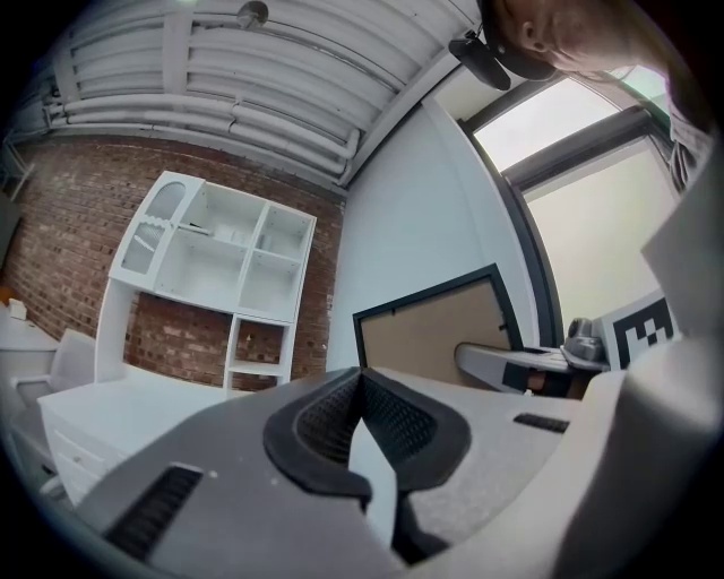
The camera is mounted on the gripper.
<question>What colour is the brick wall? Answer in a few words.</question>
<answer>Reddish brown</answer>
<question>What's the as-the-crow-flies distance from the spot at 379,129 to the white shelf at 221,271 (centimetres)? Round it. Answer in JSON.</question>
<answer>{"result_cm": 161}</answer>
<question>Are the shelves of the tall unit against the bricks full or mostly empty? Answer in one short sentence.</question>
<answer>They are mostly empty.</answer>
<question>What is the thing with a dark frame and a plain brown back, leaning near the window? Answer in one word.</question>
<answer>Frame</answer>
